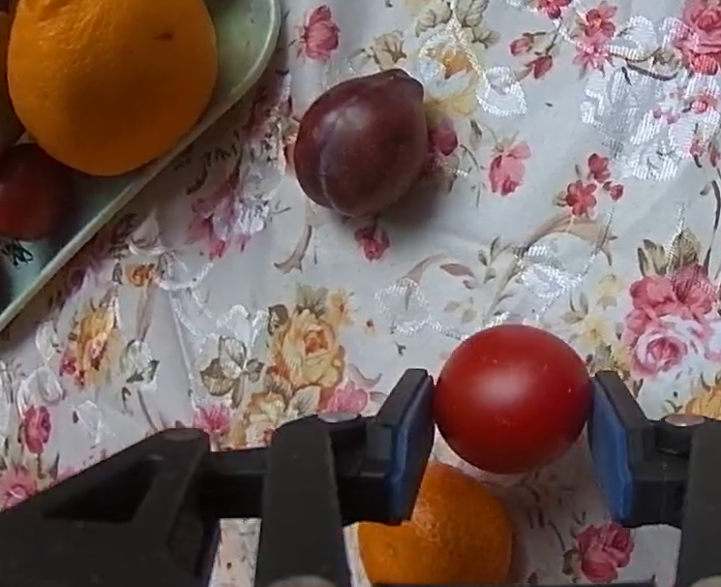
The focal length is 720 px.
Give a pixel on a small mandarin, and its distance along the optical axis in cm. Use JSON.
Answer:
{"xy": [436, 529], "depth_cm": 16.2}

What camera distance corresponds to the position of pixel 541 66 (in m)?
0.194

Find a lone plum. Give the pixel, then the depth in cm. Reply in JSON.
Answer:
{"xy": [357, 142], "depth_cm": 18.2}

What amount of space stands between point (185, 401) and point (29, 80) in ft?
0.350

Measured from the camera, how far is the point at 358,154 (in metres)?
0.182

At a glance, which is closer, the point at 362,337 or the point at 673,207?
the point at 673,207

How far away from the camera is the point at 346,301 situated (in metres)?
0.207

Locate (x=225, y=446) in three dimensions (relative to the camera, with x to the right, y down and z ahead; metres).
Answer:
(-0.042, 0.047, 0.217)

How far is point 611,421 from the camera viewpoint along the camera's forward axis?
0.111 meters

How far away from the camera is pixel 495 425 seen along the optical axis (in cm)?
12.8

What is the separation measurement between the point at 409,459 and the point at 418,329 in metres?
0.094

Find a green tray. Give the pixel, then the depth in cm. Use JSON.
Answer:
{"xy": [247, 31], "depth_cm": 23.0}

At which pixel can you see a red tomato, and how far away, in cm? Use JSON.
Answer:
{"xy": [513, 397], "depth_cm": 12.7}

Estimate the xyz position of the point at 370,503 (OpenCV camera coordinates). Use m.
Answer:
(0.001, 0.030, 0.100)

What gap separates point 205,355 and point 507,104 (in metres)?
0.119

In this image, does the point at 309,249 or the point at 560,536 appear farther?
the point at 309,249

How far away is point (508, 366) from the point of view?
13.0 centimetres

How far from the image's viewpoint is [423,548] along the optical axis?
0.534 ft

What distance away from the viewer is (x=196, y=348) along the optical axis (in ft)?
0.738

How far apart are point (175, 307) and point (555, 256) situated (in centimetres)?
12.0

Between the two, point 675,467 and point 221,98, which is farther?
point 221,98
